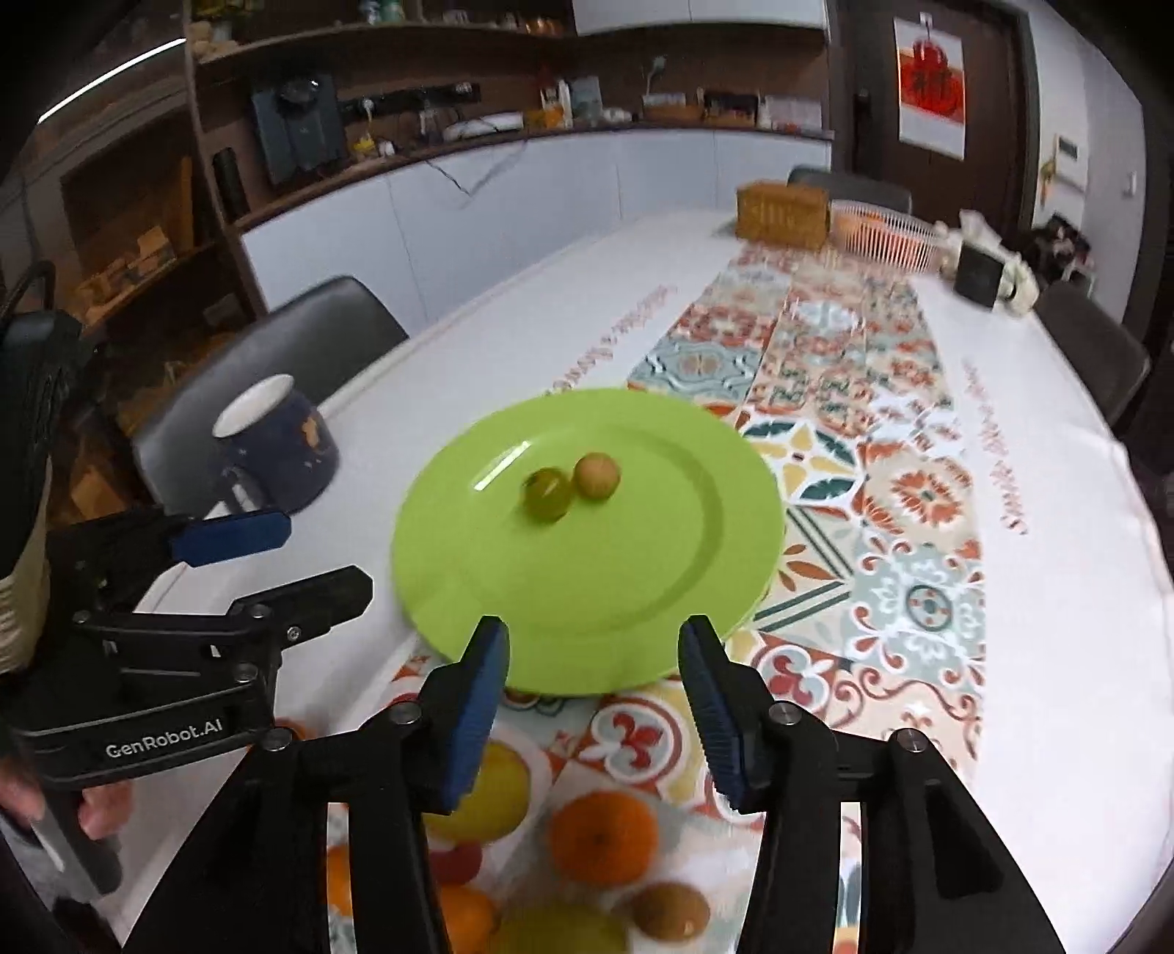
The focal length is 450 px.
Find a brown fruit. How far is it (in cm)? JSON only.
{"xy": [596, 472], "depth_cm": 26.2}
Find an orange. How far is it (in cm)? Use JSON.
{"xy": [605, 833], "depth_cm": 12.3}
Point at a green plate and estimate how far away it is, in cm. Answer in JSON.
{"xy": [593, 594], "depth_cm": 22.7}
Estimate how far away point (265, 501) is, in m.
0.28
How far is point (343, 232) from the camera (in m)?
0.76
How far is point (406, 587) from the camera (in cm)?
22.2
